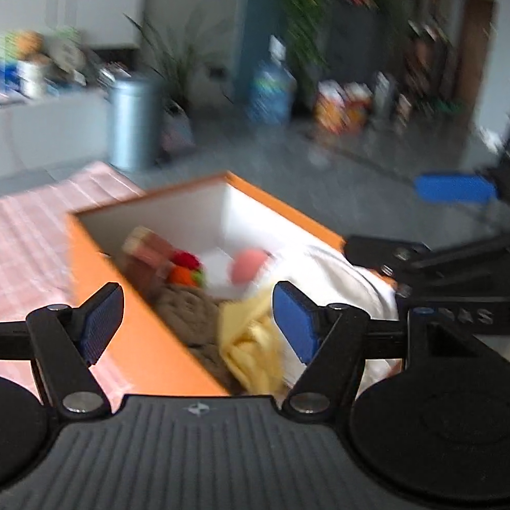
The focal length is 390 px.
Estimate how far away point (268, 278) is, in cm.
35.3
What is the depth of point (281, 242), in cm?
43.8
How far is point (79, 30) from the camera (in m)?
1.702
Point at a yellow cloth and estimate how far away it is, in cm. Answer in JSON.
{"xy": [249, 334], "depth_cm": 29.0}
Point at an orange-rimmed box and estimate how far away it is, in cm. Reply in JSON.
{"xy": [220, 215], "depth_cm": 49.2}
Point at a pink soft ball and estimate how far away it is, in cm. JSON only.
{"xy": [246, 264], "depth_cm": 43.2}
